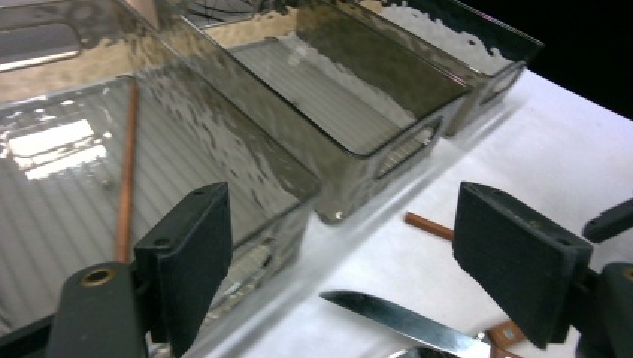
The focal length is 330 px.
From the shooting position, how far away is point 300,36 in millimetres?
398

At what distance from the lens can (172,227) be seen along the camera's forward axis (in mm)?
71

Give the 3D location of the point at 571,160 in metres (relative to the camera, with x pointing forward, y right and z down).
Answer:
(0.361, 0.286, -0.021)

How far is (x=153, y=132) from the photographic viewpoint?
0.904ft

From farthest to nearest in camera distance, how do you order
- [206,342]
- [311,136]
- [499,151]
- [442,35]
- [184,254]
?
1. [442,35]
2. [499,151]
3. [311,136]
4. [206,342]
5. [184,254]

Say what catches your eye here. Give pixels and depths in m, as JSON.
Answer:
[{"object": "knife blade", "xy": [403, 319], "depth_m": 0.194}, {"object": "binned chopstick", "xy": [126, 172], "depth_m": 0.237}]

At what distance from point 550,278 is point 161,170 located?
0.25 metres

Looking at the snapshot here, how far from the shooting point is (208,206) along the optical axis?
0.08 m

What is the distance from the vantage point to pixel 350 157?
0.625ft

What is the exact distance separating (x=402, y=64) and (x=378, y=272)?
0.20 m

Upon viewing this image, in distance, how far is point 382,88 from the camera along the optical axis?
336 mm

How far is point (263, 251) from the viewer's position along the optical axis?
16.5cm

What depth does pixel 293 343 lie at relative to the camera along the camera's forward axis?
18.8 cm

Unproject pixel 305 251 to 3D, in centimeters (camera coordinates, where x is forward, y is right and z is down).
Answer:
(22.9, -0.8, 5.1)

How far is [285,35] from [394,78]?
0.562 ft

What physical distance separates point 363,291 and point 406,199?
0.318 ft

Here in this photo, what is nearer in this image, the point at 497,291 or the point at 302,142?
the point at 497,291

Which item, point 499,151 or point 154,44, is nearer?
point 154,44
